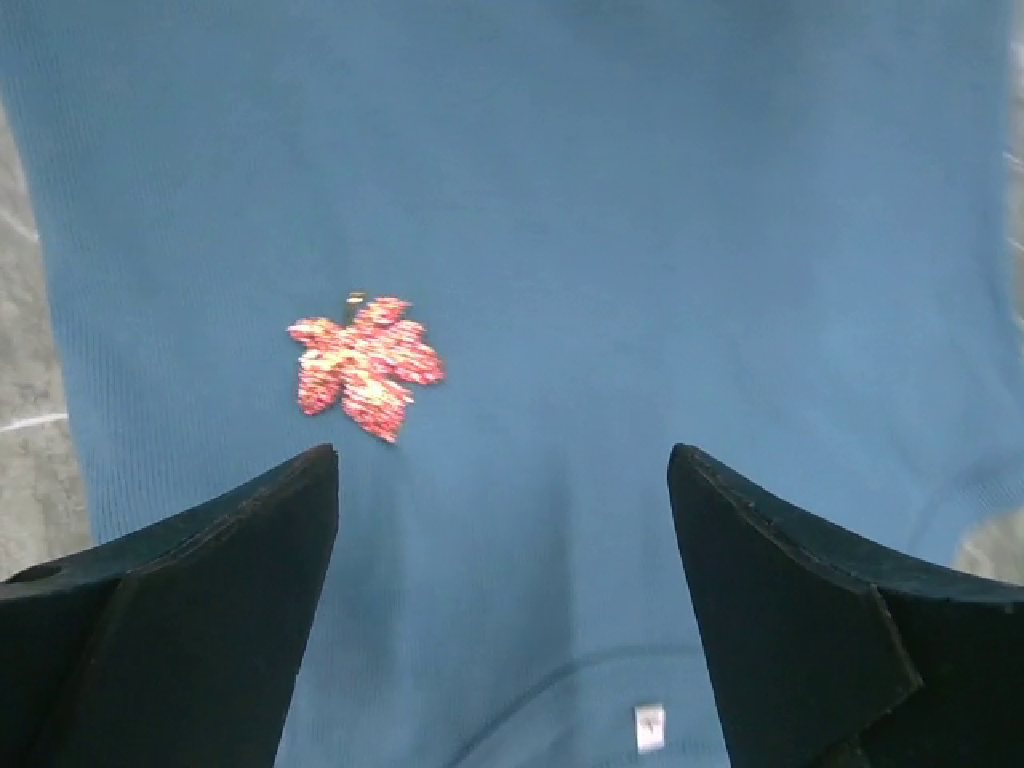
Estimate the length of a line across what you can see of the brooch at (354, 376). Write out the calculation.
Real size ≈ 4.2 cm
Edge pixels: (300, 404), (423, 343)
Size in pixels = sqrt((423 - 300)^2 + (404 - 343)^2) = 137 px
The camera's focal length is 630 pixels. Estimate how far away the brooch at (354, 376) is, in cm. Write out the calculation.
Distance from the camera = focal length * real size / size in pixels = 630 * 4.2 / 137 = 19.3 cm
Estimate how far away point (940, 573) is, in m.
0.075
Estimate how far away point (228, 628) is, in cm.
9.4
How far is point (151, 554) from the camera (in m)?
0.083
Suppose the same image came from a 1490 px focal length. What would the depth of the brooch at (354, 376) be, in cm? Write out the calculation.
Distance from the camera = focal length * real size / size in pixels = 1490 * 4.2 / 137 = 45.7 cm
